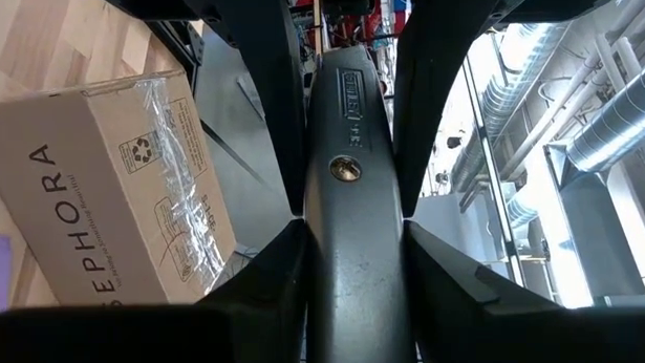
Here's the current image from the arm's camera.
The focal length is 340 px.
depth of the point at (52, 135)	28.4 cm
depth of the point at (336, 95)	11.7 cm
depth of the point at (455, 189)	480.0 cm
